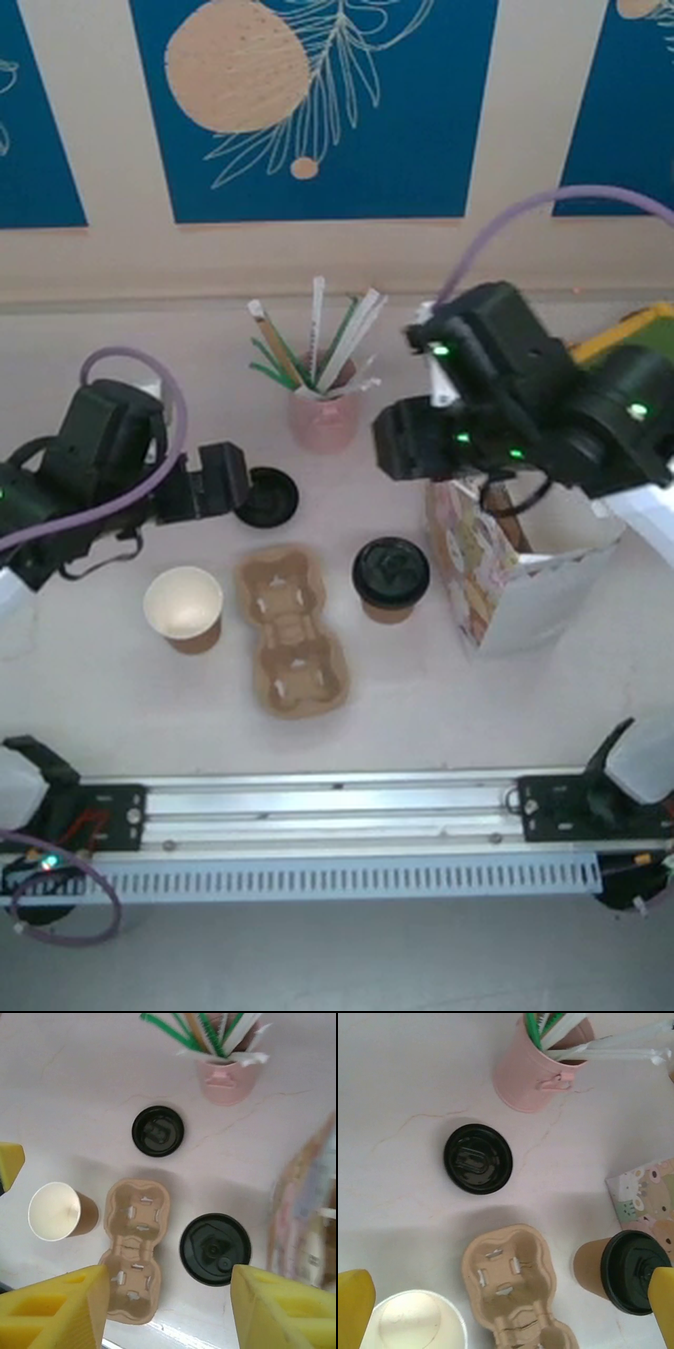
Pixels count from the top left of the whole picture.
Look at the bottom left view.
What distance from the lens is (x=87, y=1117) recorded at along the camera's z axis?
529 mm

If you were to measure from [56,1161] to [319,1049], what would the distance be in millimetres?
502

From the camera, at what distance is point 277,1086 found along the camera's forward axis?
1.492 feet

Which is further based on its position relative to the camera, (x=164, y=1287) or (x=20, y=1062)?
(x=20, y=1062)

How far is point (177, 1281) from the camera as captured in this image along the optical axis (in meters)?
0.430

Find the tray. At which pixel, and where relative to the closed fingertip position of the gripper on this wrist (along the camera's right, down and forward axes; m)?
(134, 1248), offset (-0.051, 0.066, 0.316)

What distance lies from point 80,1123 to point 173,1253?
0.301 meters

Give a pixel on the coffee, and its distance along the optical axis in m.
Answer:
(216, 1249), 0.326 m

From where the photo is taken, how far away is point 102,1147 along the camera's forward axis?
508mm

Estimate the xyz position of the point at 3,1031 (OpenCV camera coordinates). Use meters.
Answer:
(-0.381, -0.349, 0.630)

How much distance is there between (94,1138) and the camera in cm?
51.6

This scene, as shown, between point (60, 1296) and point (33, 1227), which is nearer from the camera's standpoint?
point (60, 1296)

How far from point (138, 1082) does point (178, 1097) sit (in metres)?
0.087

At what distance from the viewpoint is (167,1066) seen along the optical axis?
51.0cm

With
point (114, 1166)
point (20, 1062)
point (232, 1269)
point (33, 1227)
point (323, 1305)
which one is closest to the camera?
point (323, 1305)

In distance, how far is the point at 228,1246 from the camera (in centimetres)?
32.4

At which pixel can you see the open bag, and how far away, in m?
(316, 1216), 0.183 m

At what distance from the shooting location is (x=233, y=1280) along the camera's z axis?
0.091 m

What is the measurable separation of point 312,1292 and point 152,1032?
564 millimetres

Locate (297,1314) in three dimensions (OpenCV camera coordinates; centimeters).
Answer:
(3.4, 3.5, 7.2)
